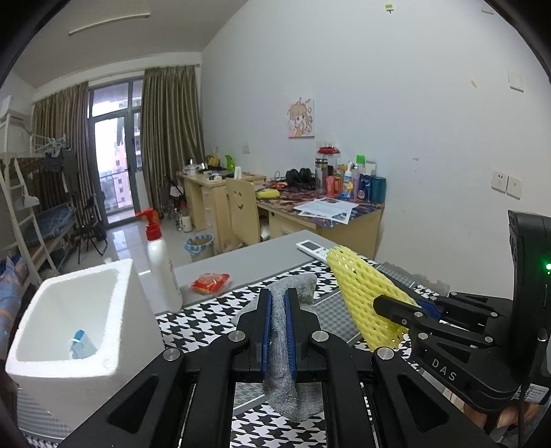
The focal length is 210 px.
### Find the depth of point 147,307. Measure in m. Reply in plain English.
The depth of point 147,307 is 0.237 m.

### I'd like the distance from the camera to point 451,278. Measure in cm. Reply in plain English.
Relative to the camera, point 451,278 sits at a depth of 83.9 cm.

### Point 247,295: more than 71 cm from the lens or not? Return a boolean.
False

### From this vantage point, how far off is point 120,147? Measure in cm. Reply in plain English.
Measured from the camera, point 120,147 is 263.8 cm away.

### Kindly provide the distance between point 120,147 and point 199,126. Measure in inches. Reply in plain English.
The direct distance between point 120,147 and point 199,126 works out to 58.6 in.

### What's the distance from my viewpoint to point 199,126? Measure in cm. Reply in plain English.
The z-distance from the camera to point 199,126 is 318.1 cm.

